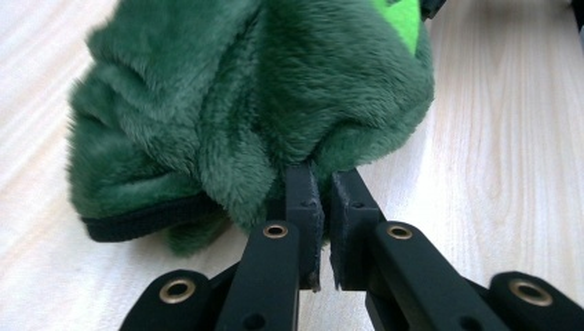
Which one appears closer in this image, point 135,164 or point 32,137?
point 135,164

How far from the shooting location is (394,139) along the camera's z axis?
0.092m

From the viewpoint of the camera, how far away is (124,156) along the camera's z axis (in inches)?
3.39

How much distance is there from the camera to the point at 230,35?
0.084 meters

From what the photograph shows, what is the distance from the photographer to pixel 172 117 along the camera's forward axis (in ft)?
0.273

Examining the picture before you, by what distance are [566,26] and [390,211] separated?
0.235 metres

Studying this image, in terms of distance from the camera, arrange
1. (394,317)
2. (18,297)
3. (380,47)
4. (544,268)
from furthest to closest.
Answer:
(544,268)
(18,297)
(380,47)
(394,317)

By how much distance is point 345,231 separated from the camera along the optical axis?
77 millimetres

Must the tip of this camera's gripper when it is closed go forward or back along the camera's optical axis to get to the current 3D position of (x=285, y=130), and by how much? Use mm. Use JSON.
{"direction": "back", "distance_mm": 23}

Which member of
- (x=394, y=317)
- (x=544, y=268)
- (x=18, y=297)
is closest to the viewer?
(x=394, y=317)

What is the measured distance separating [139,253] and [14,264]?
46mm

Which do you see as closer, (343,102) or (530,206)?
(343,102)

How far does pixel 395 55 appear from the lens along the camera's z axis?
0.086 m

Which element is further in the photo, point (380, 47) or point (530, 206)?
point (530, 206)

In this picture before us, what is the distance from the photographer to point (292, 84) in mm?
87

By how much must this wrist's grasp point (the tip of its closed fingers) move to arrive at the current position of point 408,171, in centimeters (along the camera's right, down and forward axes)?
(5.2, -0.4, 4.4)

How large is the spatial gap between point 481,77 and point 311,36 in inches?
6.58

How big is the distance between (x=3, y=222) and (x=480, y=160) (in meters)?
0.230

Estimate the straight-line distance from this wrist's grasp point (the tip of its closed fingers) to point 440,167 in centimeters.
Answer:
8.5

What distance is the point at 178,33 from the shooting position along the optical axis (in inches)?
3.28

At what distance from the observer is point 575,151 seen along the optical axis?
17.7cm

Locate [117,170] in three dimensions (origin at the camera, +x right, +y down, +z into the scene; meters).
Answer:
(-0.051, 0.001, 0.086)

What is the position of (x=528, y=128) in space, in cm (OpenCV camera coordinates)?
(14.4, -2.2, 18.1)

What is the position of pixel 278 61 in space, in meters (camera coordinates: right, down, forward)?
(-0.004, -0.030, 0.087)

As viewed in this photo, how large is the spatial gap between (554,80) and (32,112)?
318 millimetres

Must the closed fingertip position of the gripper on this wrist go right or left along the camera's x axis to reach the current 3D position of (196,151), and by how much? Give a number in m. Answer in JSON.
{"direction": "left", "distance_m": 0.038}

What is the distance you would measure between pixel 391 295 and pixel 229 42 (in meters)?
0.077
